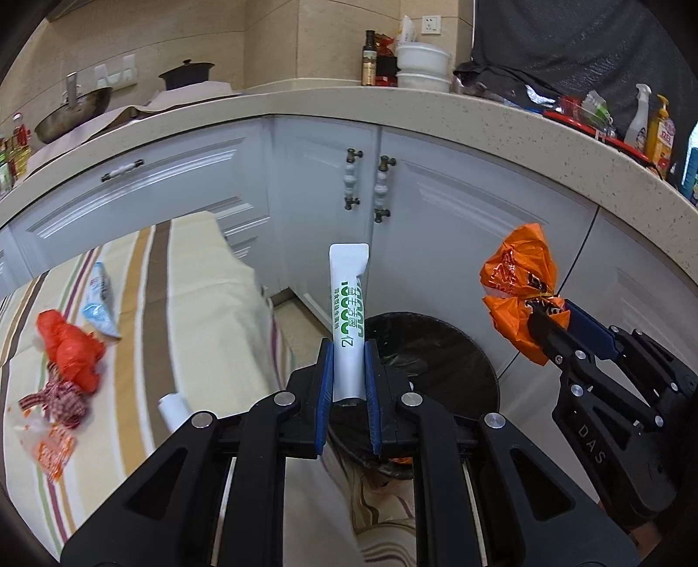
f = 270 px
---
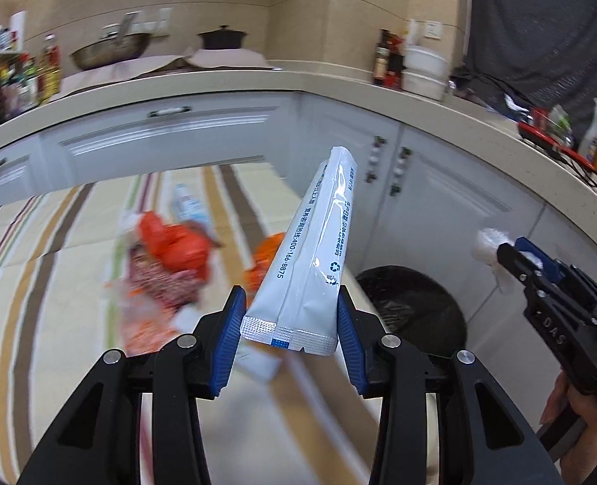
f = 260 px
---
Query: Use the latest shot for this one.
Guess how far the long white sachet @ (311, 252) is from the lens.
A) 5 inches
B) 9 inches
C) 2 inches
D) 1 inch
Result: A
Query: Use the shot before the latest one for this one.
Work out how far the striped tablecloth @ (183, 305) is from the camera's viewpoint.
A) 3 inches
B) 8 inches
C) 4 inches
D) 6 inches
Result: B
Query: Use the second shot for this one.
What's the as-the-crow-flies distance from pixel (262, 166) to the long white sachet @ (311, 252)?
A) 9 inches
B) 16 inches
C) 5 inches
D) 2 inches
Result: B
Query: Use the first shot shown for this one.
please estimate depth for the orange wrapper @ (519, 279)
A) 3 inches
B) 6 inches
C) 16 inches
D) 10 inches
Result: B
